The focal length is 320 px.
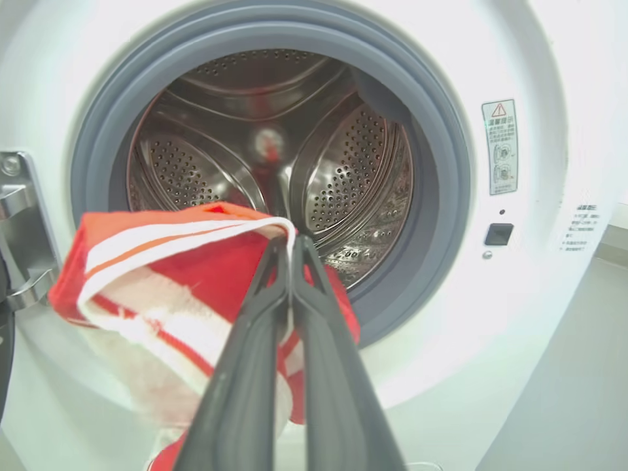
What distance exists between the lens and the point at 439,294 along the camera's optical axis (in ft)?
1.114

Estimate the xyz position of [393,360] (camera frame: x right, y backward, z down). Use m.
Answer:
(0.091, -0.375, 0.142)

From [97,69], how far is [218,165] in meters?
0.456

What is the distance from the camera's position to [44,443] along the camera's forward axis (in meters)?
0.347

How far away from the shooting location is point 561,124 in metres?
0.252

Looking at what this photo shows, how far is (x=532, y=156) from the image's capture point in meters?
0.276

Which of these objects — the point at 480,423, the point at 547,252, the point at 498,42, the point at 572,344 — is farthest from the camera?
the point at 572,344

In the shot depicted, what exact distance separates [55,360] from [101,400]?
0.212ft

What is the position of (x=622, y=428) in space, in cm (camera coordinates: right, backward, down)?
(63.2, -65.6, 39.7)

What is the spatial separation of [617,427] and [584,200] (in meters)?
0.686

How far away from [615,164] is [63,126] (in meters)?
0.444

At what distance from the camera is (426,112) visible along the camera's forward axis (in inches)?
9.72

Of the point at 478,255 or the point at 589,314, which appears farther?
the point at 589,314

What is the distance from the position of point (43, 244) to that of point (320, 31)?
28.1 cm

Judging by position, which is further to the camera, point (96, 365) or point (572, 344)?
point (572, 344)

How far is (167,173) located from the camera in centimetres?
64.2

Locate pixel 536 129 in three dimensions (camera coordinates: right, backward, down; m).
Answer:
(0.181, -0.263, -0.086)

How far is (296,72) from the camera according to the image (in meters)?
0.612

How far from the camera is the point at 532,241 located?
12.16 inches

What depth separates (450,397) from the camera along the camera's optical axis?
15.25 inches

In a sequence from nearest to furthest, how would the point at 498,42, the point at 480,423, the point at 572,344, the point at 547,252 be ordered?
the point at 498,42 < the point at 547,252 < the point at 480,423 < the point at 572,344

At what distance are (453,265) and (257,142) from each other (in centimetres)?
48.9
